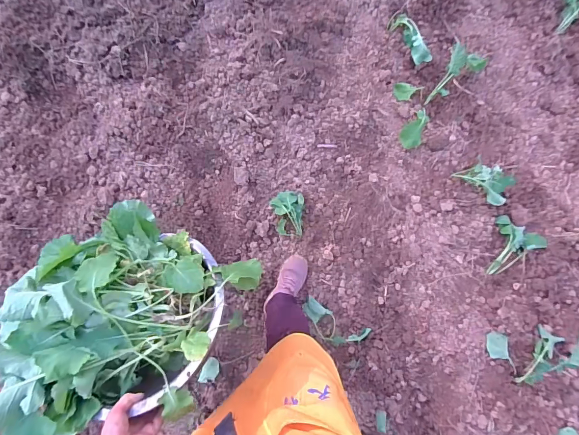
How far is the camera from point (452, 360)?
4.026ft

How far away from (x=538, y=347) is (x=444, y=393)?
1.190 feet

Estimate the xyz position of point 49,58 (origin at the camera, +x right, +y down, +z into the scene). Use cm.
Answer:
(-100.0, -66.2, 147.5)

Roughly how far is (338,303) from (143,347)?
80.8 cm

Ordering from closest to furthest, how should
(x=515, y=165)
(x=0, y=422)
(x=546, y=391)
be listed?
(x=0, y=422)
(x=546, y=391)
(x=515, y=165)

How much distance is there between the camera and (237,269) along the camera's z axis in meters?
0.666

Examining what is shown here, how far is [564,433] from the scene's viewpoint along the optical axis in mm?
1196

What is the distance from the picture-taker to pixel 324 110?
1398 millimetres

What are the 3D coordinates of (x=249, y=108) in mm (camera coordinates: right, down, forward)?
(-158, -434, 1413)

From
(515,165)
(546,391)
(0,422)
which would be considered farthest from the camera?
(515,165)

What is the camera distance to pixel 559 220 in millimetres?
1329

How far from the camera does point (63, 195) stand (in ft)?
4.722

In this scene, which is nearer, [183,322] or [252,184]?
[183,322]

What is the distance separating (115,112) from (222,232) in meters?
0.660

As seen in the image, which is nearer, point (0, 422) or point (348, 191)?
point (0, 422)

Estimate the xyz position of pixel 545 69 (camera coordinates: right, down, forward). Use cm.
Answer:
(105.6, -61.2, 146.1)

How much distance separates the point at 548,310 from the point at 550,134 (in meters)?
0.676

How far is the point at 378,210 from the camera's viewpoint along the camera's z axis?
1.386 metres

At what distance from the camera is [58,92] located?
151.8 cm

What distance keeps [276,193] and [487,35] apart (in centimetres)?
112.5

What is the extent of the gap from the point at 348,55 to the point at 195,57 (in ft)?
2.127

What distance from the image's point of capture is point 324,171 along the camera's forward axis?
1.410 meters

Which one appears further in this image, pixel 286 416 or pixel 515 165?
pixel 515 165
